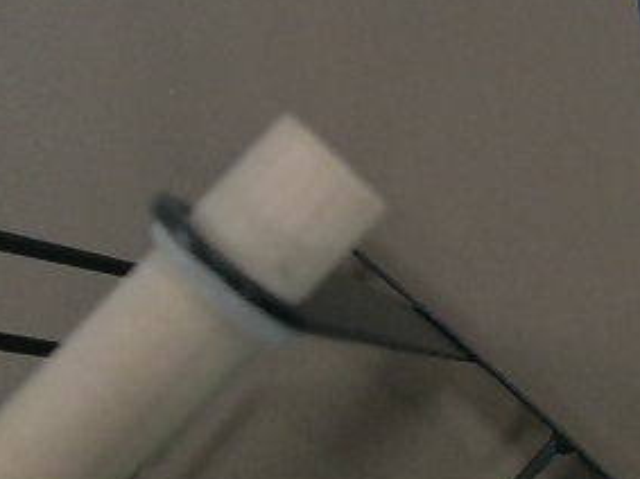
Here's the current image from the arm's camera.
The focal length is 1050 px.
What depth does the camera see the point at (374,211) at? It's about 105 mm away.
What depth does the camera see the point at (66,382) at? It's about 103 mm away.
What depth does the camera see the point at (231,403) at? It's about 285 mm away.
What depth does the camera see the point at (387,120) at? It's about 289 mm away.
